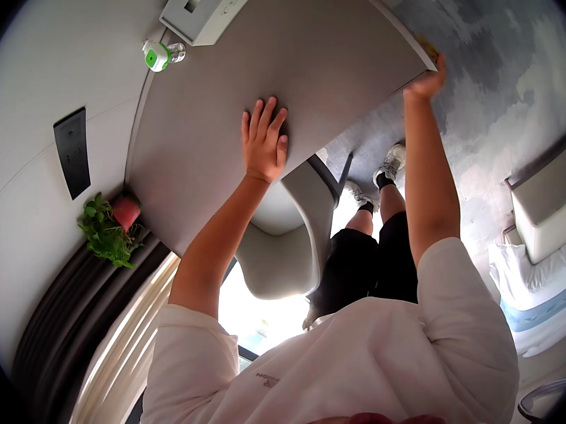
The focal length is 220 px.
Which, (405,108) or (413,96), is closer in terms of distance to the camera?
(413,96)

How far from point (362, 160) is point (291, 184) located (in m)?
0.67

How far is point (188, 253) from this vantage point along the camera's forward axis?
0.32 m

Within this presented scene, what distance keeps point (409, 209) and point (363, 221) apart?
702 mm

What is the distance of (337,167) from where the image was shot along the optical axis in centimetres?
120.0

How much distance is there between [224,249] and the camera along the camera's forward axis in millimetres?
339

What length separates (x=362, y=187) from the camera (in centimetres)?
125.1

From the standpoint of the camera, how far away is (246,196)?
0.41m

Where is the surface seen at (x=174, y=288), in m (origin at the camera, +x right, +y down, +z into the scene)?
(-0.174, 0.124, 0.305)

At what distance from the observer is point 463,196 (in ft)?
3.31

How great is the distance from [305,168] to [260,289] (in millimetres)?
582

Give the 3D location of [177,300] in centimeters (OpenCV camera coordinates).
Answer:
(-16.7, 14.2, 29.8)

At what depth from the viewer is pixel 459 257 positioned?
222 mm

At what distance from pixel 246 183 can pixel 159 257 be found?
3.117ft

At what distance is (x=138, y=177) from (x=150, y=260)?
0.49 metres

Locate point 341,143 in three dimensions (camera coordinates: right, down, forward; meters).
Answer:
(0.321, -0.378, 1.126)

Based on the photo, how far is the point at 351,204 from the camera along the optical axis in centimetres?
120.2

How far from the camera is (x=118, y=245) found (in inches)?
26.27

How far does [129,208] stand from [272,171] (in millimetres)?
777
